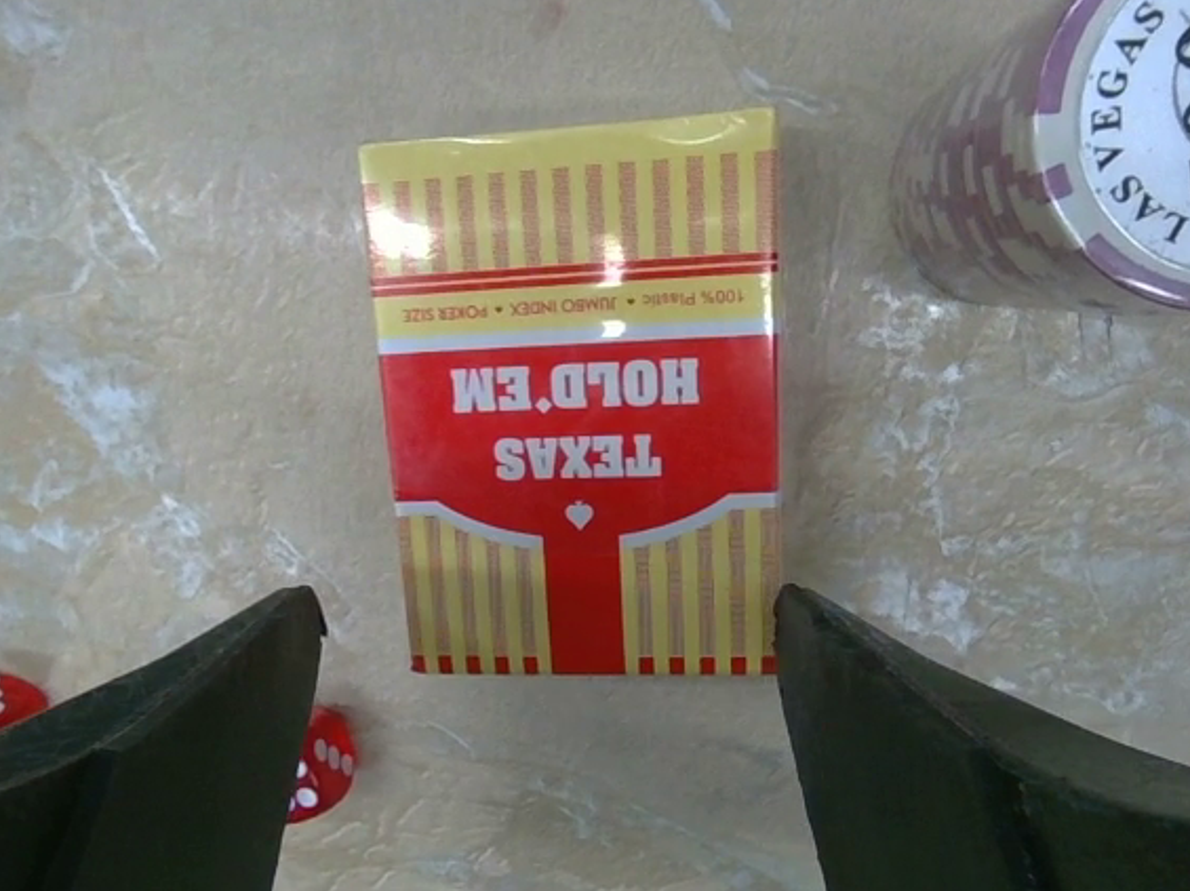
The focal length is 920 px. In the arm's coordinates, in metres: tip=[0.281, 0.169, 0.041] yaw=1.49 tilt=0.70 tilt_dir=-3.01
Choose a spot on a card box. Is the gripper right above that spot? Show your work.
Card box: at (571, 392)
Going straight down, the gripper lands at: (551, 642)
Error right in the picture: about 0.004 m
Error up in the picture: about 0.043 m
Picture right, in the arm's axes = (cos(yaw), sin(yaw)) = (cos(1.49), sin(1.49)) = (0.081, 0.997)
Picture up, in the arm's axes = (-sin(yaw), cos(yaw)) = (-0.997, 0.081)
Move = error right * picture right + error up * picture up = 0.004 * (0.081, 0.997) + 0.043 * (-0.997, 0.081) = (-0.043, 0.007) m
New position = tip + move = (0.281, 0.169) + (-0.043, 0.007) = (0.238, 0.176) m
Distance to move = sqrt((-0.043)^2 + 0.007^2) = 0.044 m
Lined up (within 0.02 m)? 0.044 >= 0.02, so no
